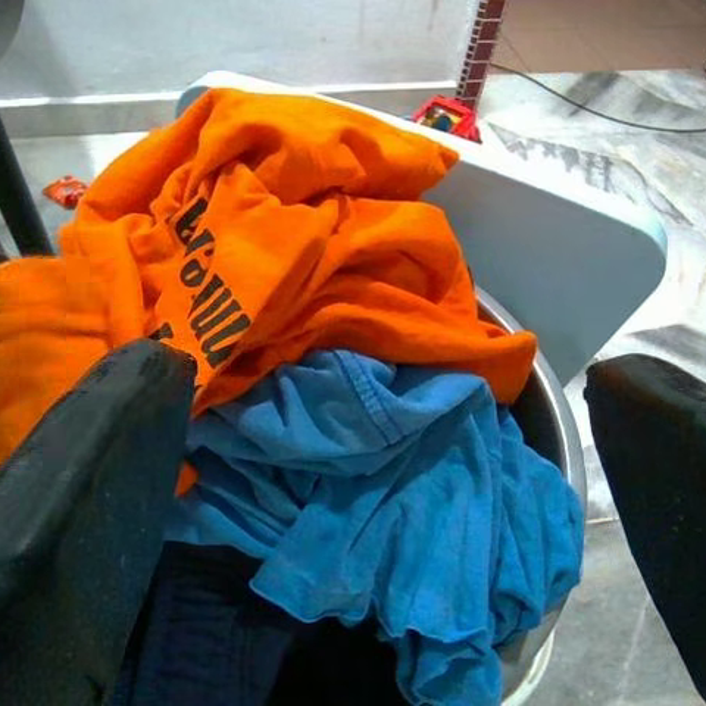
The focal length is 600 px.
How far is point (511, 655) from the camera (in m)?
0.268
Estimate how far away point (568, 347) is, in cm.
44.0
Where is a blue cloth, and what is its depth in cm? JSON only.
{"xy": [393, 499], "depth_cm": 25.2}
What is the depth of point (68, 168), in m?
1.327
